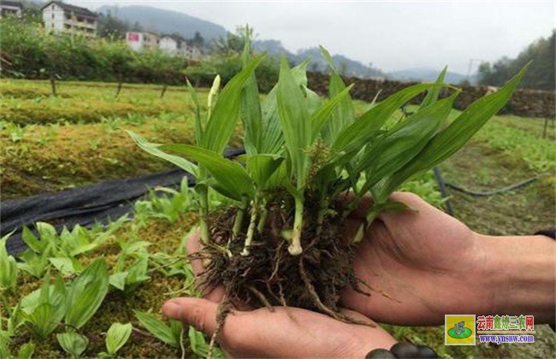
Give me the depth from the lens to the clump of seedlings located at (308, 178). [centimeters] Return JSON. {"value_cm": 54.8}
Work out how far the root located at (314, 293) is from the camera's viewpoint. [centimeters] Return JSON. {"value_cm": 55.5}
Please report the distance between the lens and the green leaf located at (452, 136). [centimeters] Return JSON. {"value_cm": 55.1}
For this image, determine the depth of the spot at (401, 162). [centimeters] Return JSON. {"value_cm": 55.9}
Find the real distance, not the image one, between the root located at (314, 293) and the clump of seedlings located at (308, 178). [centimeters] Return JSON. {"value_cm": 8.7}
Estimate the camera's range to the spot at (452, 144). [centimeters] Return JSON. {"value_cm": 55.5}
